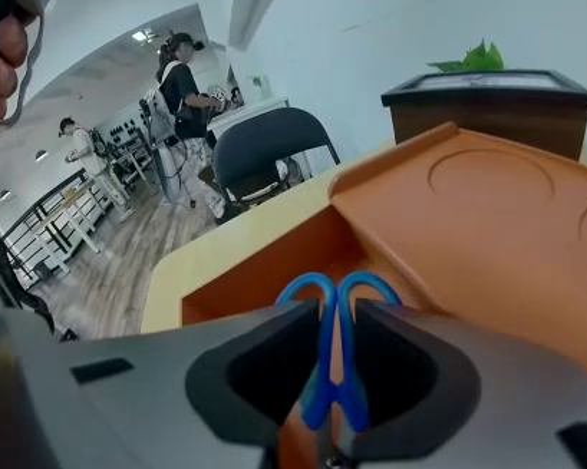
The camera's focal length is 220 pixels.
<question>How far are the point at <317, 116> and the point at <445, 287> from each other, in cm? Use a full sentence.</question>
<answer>The real-world distance between the point at <317, 116> and the point at <445, 287> is approximately 119.8 centimeters.</answer>
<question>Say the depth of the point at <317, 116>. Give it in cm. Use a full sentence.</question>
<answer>The z-distance from the camera to the point at <317, 116> is 107.2 centimeters.</answer>
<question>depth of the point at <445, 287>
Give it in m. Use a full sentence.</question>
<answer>The z-distance from the camera to the point at <445, 287> is 0.080 meters.</answer>
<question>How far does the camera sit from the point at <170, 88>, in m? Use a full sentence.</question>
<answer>The point at <170, 88> is at a depth of 1.342 meters.</answer>
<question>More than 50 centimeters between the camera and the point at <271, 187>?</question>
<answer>Yes</answer>
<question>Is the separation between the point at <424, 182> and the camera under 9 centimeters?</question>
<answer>No</answer>
